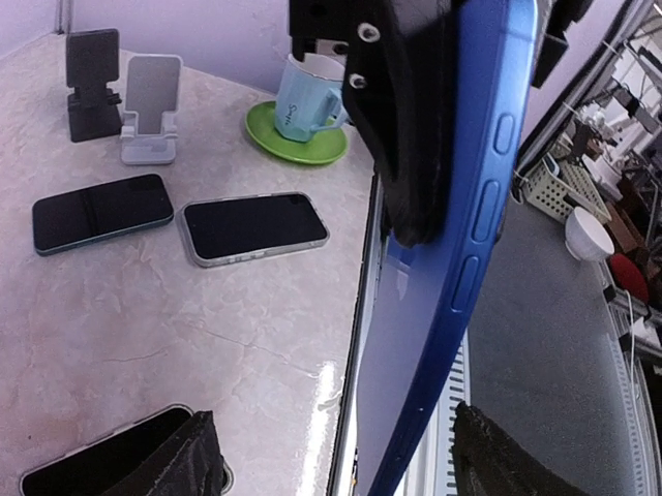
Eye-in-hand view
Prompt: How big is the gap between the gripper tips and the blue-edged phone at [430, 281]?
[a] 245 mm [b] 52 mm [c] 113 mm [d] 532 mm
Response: b

